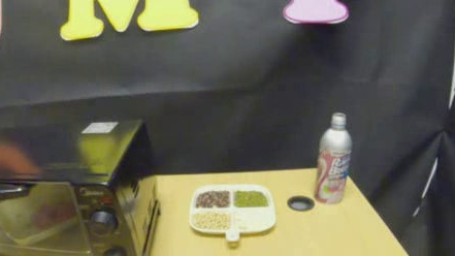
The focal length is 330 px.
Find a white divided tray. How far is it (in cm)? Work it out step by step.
Pixel: (246, 219)
Edges: (190, 213), (274, 213)
Size in the image = 274 - 190 = 84 px
Actual size ≈ 15.9 cm
Depth = focal length * actual size / size in the image = 330 * 15.9 / 84 = 62.5 cm
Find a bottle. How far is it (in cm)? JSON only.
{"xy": [337, 144], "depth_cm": 57.8}
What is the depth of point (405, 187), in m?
0.87
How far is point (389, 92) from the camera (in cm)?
76.5
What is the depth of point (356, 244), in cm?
49.5
